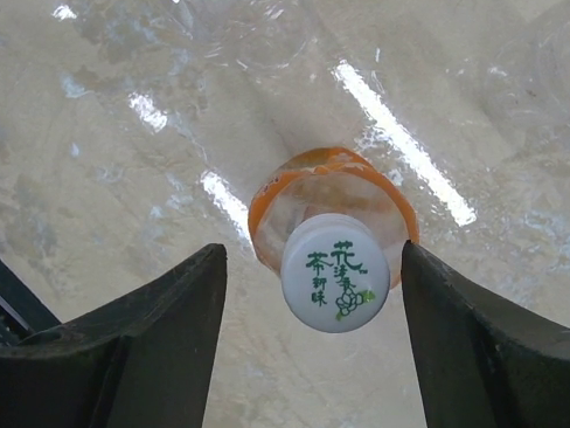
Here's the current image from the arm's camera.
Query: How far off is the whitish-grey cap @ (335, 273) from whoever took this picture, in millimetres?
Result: 120 millimetres
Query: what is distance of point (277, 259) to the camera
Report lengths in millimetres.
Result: 166 millimetres
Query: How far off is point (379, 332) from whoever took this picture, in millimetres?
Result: 356 millimetres
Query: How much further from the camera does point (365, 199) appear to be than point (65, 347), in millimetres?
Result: 89 millimetres
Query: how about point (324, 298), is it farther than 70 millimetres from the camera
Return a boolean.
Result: True
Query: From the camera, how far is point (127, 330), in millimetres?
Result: 81 millimetres
